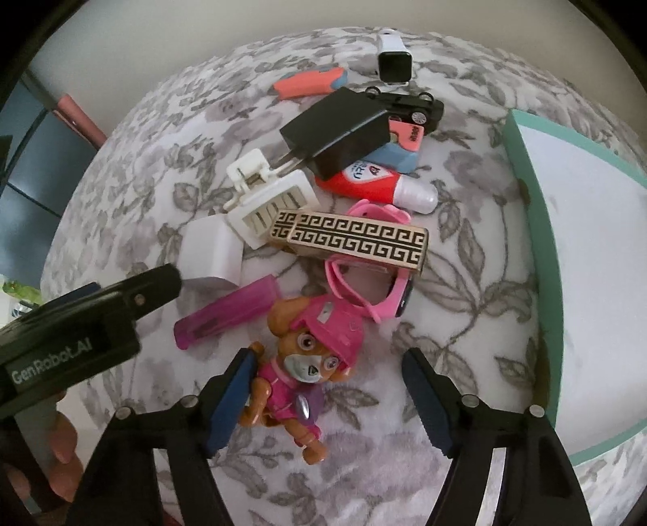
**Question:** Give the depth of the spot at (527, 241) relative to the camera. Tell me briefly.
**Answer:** Maybe 4.6 inches.

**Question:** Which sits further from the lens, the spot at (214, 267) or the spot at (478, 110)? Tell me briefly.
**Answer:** I think the spot at (478, 110).

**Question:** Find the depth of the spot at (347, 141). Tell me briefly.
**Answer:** It's 4.4 inches away.

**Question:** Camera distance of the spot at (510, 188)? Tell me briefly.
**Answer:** Approximately 5.0 inches.

